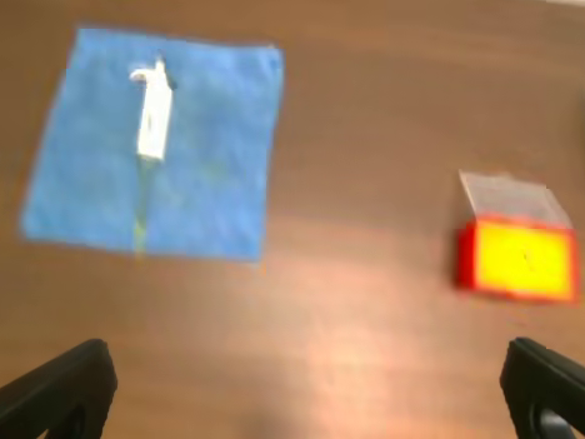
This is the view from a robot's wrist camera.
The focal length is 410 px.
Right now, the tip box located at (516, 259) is 0.447 m from the gripper tips.
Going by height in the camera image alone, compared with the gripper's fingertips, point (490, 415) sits lower.
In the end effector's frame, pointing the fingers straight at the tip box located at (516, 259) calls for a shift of 0.230 m to the right and 0.179 m down.
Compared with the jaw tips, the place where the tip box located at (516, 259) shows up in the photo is higher.
